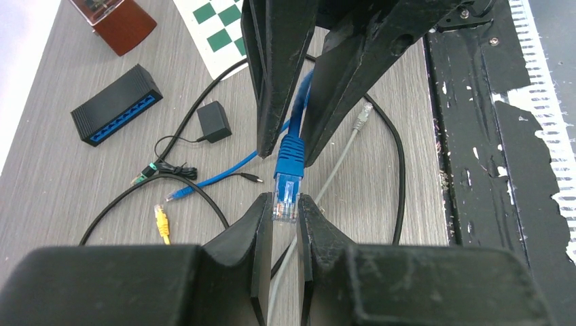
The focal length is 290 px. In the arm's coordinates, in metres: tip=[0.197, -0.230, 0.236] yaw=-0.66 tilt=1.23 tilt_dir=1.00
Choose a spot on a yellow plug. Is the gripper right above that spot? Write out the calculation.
Yellow plug: at (159, 210)
Spot straight below the gripper: (281, 199)
Offset right in the image ≈ -0.230 m
Offset up in the image ≈ 0.043 m, ignoring height (the point only appears below the landing spot because of the viewpoint)
Image right, in the arm's axes = (cos(yaw), sin(yaw)) = (cos(-0.66), sin(-0.66)) = (0.790, -0.613)
Image up, in the arm's axes = (-sin(yaw), cos(yaw)) = (0.613, 0.790)
Move = offset right * image right + offset up * image up = -0.230 * (0.790, -0.613) + 0.043 * (0.613, 0.790) = (-0.155, 0.175) m
New position = tip + move = (0.197, -0.230) + (-0.155, 0.175) = (0.042, -0.055) m
Distance to move = sqrt((-0.155)^2 + 0.175^2) = 0.234 m
Lined up (within 0.02 m)? 0.234 >= 0.02, so no
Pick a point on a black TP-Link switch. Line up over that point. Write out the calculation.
Black TP-Link switch: at (130, 94)
Spot straight below the gripper: (281, 199)
Offset right in the image ≈ -0.301 m
Offset up in the image ≈ 0.227 m
Image right, in the arm's axes = (cos(yaw), sin(yaw)) = (cos(-0.66), sin(-0.66)) = (0.790, -0.613)
Image up, in the arm's axes = (-sin(yaw), cos(yaw)) = (0.613, 0.790)
Move = offset right * image right + offset up * image up = -0.301 * (0.790, -0.613) + 0.227 * (0.613, 0.790) = (-0.099, 0.364) m
New position = tip + move = (0.197, -0.230) + (-0.099, 0.364) = (0.098, 0.134) m
Distance to move = sqrt((-0.099)^2 + 0.364^2) = 0.377 m
Lined up to begin with (within 0.02 m)? 0.377 >= 0.02, so no
